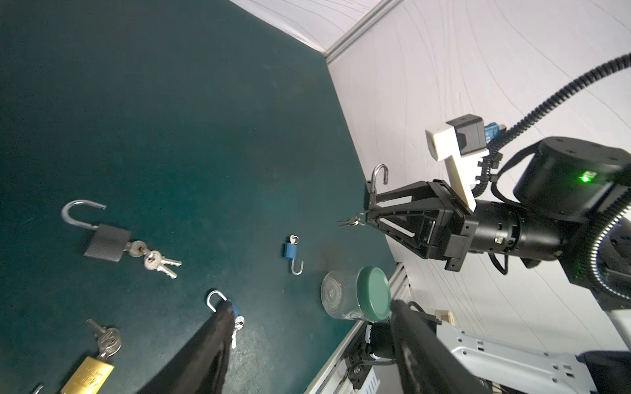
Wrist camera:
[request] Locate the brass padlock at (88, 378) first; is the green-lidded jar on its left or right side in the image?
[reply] right
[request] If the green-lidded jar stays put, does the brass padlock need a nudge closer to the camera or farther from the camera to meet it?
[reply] farther
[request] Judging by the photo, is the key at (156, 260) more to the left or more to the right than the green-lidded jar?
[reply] left
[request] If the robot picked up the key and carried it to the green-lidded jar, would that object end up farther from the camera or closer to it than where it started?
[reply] farther
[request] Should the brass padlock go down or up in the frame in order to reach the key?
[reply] up
